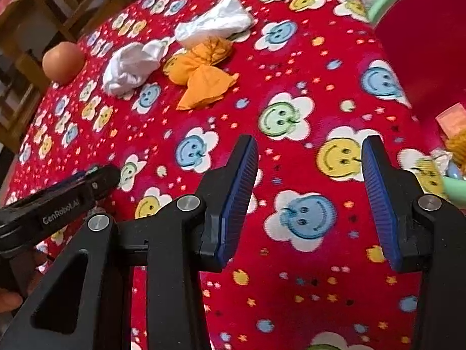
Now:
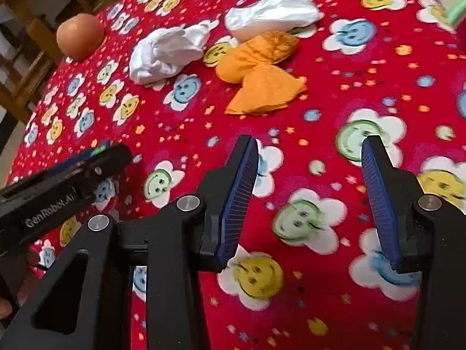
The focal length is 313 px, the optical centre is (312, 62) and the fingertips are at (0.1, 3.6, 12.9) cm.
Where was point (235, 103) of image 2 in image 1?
[183, 100]
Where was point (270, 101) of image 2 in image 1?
[208, 95]
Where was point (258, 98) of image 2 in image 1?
[198, 93]
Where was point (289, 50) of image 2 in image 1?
[225, 52]
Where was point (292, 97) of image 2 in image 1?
[225, 90]
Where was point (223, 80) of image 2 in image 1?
[175, 83]
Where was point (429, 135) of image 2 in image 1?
[334, 109]
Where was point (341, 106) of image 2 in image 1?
[264, 93]
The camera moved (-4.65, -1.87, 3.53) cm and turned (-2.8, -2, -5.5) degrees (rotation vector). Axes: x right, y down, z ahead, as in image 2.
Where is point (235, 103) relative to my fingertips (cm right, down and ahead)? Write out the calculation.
In image 1: (183, 100)
Lens distortion: too large to triangulate
Depth by eye ≈ 21.2 cm
Right of the camera ≈ -5.4 cm
Down from the camera ≈ 2.8 cm
Offset = (right, down, depth) − fingertips = (-5.4, 2.8, 21.2) − (0.1, 3.6, 12.9) = (-5.5, -0.8, 8.3) cm
If I closed now, would that point be between the fingertips? no
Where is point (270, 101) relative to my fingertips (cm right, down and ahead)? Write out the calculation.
In image 1: (208, 95)
Lens distortion: too large to triangulate
Depth by eye ≈ 19.9 cm
Right of the camera = (x − centre x) × depth / focal length = (270 − 312) × 19.9 / 313 = -2.7 cm
Down from the camera = (y − centre y) × depth / focal length = (101 − 62) × 19.9 / 313 = 2.5 cm
Offset = (right, down, depth) − fingertips = (-2.7, 2.5, 19.9) − (0.1, 3.6, 12.9) = (-2.8, -1.1, 7.0) cm
If I closed now, would that point be between the fingertips? no
